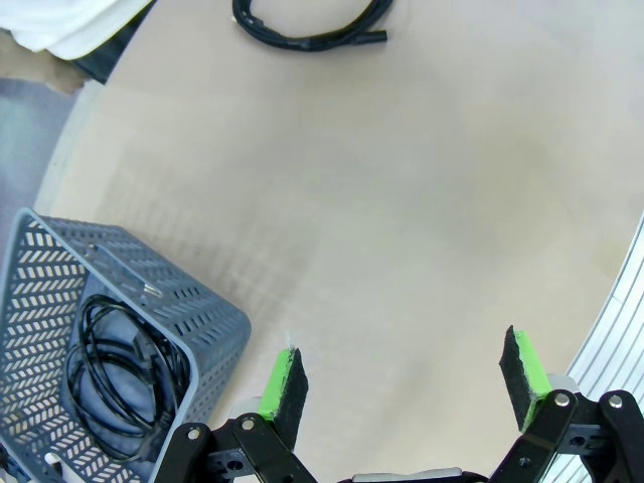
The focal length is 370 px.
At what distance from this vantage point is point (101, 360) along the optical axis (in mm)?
344

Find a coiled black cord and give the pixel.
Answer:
(122, 377)

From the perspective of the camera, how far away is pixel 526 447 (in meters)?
0.07

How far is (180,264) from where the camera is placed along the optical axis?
34.6 cm

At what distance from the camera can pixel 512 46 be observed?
0.939ft

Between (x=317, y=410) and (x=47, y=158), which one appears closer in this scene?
(x=317, y=410)

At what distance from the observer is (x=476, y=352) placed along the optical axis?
30.4 centimetres

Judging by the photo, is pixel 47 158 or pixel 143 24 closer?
pixel 143 24

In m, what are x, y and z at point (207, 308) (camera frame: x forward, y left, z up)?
(0.296, 0.098, -0.052)

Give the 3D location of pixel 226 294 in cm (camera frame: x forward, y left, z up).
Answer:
(33.9, 9.3, -4.5)

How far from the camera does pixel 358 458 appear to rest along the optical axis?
32.4cm

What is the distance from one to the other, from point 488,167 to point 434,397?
8.49 inches

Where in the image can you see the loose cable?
(313,26)

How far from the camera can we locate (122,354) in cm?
35.2

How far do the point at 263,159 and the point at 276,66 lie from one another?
0.10 m

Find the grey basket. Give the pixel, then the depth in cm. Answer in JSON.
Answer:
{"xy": [217, 318], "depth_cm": 28.9}

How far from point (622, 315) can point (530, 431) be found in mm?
504

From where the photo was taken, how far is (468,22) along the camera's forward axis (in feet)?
0.96

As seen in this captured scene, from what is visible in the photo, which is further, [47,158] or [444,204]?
[47,158]

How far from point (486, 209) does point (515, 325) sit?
0.358ft
